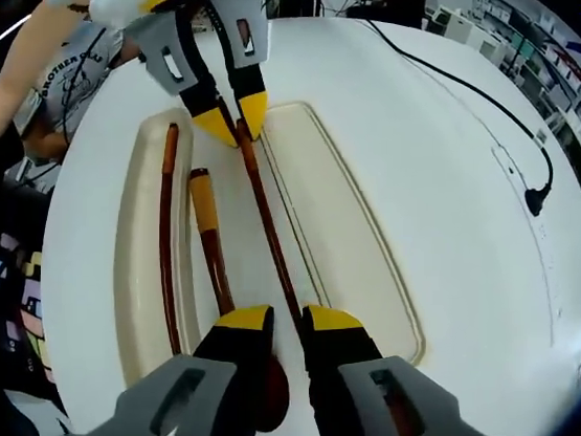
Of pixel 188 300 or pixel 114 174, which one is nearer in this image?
pixel 188 300

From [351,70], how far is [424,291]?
25.9 cm

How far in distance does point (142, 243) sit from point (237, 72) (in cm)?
13.8

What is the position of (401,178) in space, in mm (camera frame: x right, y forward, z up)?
(90, 161, 31)

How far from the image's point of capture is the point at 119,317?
0.353 feet

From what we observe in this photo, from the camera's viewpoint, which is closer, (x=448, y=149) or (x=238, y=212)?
(x=238, y=212)

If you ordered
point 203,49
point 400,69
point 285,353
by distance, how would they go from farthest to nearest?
point 203,49
point 400,69
point 285,353

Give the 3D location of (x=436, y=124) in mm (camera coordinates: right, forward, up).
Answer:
(164, 192, 103)

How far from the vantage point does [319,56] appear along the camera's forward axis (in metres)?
0.24

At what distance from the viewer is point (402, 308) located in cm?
12.1

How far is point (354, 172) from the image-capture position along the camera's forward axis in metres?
0.16

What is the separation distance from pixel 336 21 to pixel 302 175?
1.453 ft

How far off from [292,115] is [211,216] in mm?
117

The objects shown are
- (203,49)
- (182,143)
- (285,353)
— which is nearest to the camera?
(285,353)

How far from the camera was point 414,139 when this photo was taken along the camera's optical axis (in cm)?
17.9

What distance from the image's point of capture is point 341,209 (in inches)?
5.88

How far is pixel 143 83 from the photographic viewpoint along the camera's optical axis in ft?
0.78

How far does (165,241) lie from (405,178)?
0.620 ft

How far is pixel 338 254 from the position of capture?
13.7cm

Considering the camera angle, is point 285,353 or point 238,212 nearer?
point 285,353

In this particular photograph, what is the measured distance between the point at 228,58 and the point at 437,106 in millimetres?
249

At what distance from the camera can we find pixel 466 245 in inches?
5.39

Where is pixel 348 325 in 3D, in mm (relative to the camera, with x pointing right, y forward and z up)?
(25, 85, -46)
